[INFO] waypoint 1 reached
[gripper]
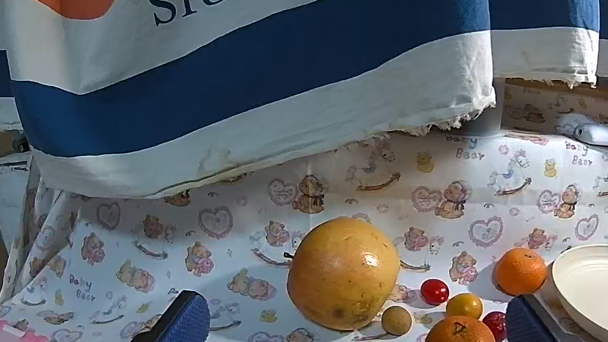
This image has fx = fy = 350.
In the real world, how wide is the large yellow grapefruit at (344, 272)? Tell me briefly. roughly 7.4 cm
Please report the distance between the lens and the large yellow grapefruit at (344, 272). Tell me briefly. Approximately 23.1 cm.
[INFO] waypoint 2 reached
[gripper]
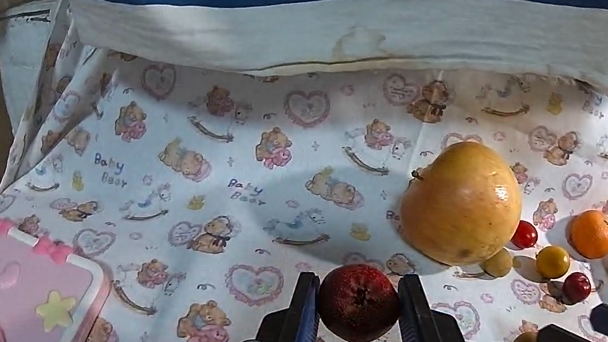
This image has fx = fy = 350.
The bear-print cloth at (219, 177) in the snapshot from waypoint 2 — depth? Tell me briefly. 27.9 cm or so.
